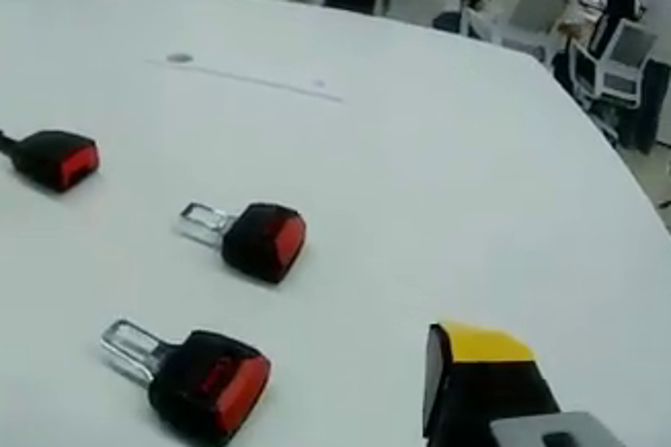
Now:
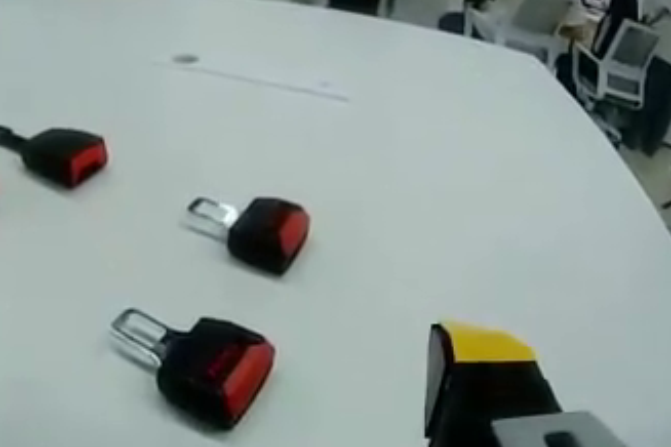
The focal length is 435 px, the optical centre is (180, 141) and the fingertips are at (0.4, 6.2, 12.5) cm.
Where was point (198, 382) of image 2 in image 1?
[191, 397]
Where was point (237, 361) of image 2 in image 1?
[230, 377]
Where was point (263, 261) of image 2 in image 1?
[258, 270]
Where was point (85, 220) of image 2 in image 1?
[76, 226]
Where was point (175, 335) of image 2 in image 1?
[167, 347]
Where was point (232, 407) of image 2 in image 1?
[226, 423]
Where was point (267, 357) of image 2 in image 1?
[262, 372]
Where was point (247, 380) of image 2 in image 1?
[241, 396]
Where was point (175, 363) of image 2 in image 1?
[168, 377]
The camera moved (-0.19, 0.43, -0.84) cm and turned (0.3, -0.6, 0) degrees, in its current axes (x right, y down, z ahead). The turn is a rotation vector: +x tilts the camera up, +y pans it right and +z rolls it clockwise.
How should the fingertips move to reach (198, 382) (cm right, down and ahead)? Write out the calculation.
In image 1: (191, 397)
Lens distortion: too large to triangulate
Depth by eye: about 18.0 cm
Right of the camera: about 0.8 cm
Down from the camera: about 11.3 cm
From the fingertips = (right, down, depth) - fingertips = (0.8, 11.3, 18.0) - (0.4, 6.2, 12.5) = (0.4, 5.1, 5.5) cm
Between the fingers? no
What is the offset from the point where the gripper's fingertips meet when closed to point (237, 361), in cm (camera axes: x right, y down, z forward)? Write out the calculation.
In image 1: (230, 377)
Lens distortion: too large to triangulate
Depth by eye: about 18.9 cm
Right of the camera: about 2.7 cm
Down from the camera: about 10.7 cm
From the fingertips = (right, down, depth) - fingertips = (2.7, 10.7, 18.9) - (0.4, 6.2, 12.5) = (2.3, 4.5, 6.4) cm
Between the fingers? no
